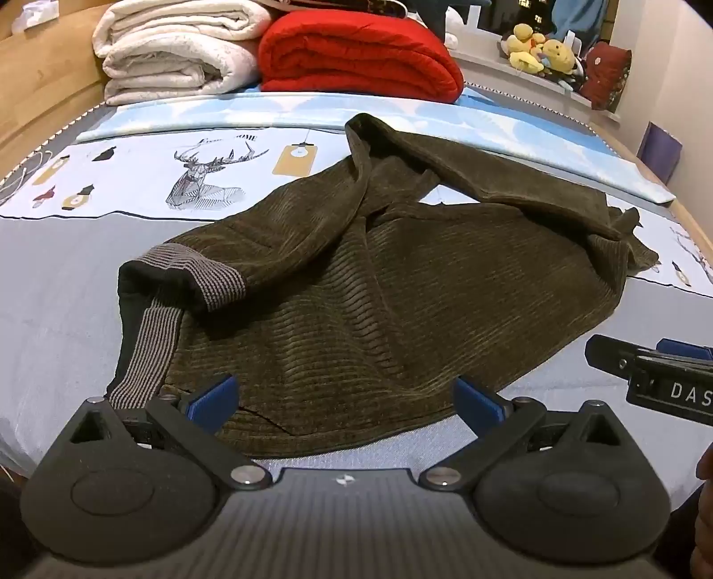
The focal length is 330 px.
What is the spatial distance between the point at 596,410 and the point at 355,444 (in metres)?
0.195

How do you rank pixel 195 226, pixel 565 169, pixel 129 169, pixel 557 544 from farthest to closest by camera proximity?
pixel 565 169 → pixel 129 169 → pixel 195 226 → pixel 557 544

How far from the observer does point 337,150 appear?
0.593 m

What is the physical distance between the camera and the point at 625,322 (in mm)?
367

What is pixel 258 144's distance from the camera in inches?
23.12

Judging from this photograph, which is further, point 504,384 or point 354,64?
point 354,64

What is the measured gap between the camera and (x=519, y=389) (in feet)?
0.947

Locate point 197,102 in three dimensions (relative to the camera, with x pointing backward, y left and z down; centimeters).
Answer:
(-76.1, 43.9, -56.8)

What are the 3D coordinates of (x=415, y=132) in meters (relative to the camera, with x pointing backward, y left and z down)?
(-0.675, -0.148, -0.380)

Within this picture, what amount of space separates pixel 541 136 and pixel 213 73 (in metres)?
1.009

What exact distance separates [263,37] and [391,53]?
37.4cm

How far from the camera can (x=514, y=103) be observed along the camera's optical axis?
105.9cm

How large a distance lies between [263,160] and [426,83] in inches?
22.54

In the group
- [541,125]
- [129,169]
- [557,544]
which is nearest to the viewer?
[557,544]

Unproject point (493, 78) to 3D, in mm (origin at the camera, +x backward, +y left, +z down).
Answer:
(-1115, -623, -965)

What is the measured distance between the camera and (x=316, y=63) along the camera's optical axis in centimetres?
75.8

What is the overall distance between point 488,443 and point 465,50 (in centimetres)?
171.5

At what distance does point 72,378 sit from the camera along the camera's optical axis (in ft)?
0.820

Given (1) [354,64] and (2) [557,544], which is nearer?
(2) [557,544]

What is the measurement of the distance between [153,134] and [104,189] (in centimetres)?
24.5

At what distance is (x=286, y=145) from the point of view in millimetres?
590

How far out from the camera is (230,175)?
0.506 metres

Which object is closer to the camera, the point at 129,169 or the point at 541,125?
the point at 129,169
